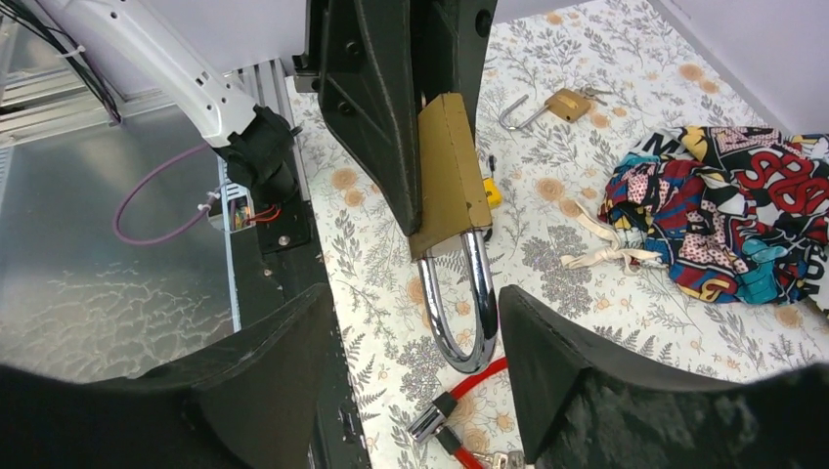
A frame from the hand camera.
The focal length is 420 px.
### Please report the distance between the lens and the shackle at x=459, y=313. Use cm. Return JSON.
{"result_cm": 52.8}

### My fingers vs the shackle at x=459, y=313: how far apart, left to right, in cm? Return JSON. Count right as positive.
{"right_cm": 5.2}

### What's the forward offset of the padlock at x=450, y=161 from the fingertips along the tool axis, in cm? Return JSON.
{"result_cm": 3.3}

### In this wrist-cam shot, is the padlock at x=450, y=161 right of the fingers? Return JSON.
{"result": true}

